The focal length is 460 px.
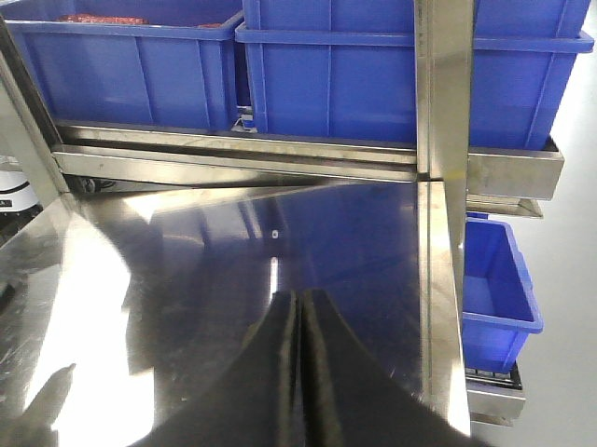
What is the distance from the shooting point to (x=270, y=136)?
729mm

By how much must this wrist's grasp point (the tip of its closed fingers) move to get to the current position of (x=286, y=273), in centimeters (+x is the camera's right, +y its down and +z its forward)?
(-1.2, 4.4, 40.0)

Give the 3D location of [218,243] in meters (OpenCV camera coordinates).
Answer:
(-0.100, 0.045, 0.588)

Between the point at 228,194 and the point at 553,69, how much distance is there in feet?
1.567

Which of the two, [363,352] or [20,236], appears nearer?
[363,352]

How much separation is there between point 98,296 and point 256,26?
1.371 feet

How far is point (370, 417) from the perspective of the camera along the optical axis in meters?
0.064

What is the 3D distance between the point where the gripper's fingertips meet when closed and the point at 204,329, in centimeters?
36.8

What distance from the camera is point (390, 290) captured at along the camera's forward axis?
18.64 inches

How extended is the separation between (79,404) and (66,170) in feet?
1.511

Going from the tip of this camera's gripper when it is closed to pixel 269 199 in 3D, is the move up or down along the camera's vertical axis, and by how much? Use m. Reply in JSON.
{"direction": "up", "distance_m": 0.042}

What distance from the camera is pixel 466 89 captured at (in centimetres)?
55.4

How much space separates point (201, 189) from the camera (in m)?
0.715

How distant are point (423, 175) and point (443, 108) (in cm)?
10.1

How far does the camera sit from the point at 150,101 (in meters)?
0.763

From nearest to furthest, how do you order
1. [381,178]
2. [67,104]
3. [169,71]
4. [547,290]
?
[381,178] < [169,71] < [67,104] < [547,290]

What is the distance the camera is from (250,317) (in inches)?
18.47

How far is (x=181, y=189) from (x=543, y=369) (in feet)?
3.529

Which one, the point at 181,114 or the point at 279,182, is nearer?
the point at 279,182

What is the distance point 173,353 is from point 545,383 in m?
1.112

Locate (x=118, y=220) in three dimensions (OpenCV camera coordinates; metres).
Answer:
(-0.259, 0.017, 0.672)

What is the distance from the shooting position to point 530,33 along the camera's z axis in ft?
1.964

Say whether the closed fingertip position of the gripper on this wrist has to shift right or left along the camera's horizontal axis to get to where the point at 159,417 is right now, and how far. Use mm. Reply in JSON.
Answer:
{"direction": "left", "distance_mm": 115}

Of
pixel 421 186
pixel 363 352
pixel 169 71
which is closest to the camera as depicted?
pixel 363 352

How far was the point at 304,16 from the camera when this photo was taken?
640 mm

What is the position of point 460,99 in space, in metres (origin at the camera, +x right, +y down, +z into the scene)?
(0.197, -0.133, 0.563)

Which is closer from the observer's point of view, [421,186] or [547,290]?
[421,186]
